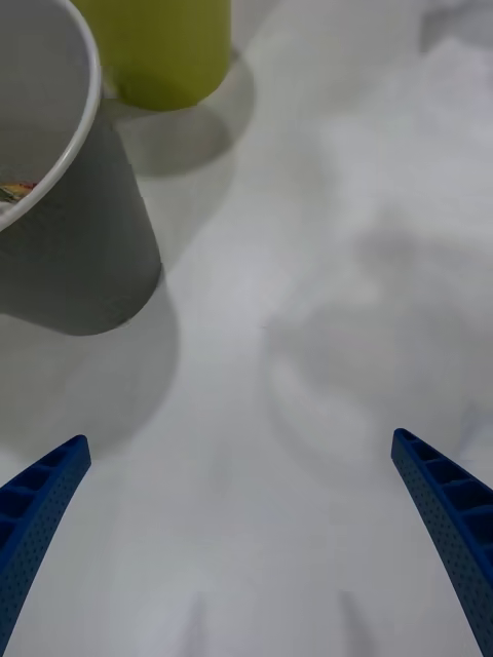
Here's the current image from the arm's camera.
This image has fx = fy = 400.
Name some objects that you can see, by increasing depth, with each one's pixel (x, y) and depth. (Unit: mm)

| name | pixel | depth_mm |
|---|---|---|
| gray cup | [79, 255] | 273 |
| green cup | [156, 54] | 417 |

